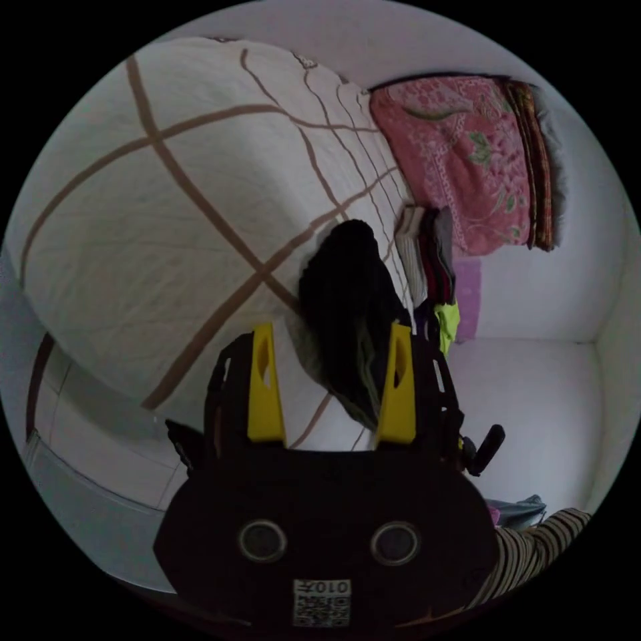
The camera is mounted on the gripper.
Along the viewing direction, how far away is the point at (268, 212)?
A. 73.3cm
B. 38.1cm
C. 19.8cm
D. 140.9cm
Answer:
C
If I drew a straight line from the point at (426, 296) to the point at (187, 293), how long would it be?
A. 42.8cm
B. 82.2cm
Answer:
B
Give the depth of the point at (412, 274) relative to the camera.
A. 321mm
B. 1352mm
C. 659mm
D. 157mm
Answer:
C
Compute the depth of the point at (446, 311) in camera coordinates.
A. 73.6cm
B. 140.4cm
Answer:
A
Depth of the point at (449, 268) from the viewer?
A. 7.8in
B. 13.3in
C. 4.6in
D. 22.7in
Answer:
D
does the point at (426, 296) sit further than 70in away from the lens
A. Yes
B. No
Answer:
B
